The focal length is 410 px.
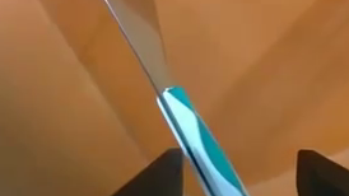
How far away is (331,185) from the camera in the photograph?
8.0cm

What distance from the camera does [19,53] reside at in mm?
166

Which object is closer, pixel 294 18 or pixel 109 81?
pixel 294 18

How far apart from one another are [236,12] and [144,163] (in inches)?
3.15

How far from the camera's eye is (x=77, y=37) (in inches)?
6.65

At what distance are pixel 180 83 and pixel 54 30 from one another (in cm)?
5.5

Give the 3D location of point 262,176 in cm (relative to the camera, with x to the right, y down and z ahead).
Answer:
(3.9, 3.4, 17.9)

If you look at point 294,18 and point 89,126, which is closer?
point 294,18

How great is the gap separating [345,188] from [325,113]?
0.088 m

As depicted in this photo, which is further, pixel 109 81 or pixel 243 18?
pixel 109 81

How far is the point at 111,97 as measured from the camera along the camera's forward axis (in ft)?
0.581

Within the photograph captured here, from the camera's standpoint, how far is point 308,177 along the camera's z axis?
9.1 centimetres

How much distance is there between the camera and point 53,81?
0.567 ft

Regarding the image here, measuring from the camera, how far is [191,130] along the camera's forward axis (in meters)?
0.110

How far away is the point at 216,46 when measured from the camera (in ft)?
0.518

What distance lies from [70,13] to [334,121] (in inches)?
4.45

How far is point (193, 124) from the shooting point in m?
0.111

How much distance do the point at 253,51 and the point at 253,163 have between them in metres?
0.051

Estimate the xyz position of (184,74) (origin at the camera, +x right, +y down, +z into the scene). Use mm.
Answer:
(4, -9, 166)

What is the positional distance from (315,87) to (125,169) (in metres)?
0.091

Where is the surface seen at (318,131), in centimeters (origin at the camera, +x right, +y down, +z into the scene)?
(5.9, 1.4, 16.4)
